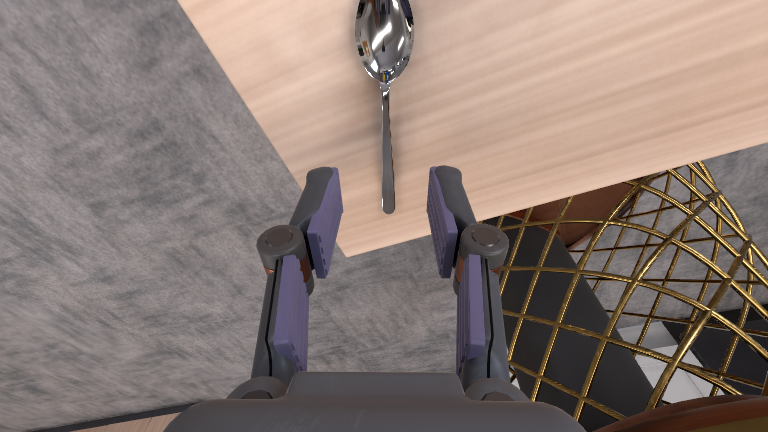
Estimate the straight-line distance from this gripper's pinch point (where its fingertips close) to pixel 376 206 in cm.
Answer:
9.4

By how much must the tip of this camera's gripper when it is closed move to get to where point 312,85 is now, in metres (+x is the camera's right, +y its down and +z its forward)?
(-0.040, -0.069, 0.041)

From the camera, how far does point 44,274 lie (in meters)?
1.42

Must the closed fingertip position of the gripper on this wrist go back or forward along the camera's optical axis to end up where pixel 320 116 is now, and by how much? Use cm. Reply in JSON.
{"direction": "forward", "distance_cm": 5.2}

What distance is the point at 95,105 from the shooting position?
94.0 cm

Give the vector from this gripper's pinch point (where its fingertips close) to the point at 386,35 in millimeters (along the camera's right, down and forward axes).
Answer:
(1, -87, 24)

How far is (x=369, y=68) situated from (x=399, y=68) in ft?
0.05

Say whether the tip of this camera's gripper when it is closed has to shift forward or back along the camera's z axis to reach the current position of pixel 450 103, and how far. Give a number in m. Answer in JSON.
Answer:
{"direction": "forward", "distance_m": 0.047}

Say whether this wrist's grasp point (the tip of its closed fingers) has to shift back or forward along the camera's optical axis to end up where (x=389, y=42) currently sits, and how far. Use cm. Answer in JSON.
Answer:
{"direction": "forward", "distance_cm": 2.5}

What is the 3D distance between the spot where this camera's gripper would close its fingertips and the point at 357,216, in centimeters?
10.1

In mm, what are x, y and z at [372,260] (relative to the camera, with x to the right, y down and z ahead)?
(-48, 187, 1337)

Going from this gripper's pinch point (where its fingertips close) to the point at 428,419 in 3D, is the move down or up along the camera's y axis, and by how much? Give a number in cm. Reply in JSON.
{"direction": "down", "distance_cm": 3.6}

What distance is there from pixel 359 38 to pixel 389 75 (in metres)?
0.02

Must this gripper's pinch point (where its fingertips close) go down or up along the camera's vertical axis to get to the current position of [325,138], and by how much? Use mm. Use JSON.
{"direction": "up", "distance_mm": 44}

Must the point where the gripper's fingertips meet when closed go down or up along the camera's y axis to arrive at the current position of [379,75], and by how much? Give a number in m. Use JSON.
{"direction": "up", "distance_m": 0.070}

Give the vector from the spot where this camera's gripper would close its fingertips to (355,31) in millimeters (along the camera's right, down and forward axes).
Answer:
(-14, -85, 17)

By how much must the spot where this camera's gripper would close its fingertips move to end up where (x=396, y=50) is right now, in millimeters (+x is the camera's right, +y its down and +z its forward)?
(6, -81, 26)

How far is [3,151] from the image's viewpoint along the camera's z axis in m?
1.04

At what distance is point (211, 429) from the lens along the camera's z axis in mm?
49

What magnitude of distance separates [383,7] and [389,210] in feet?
0.40
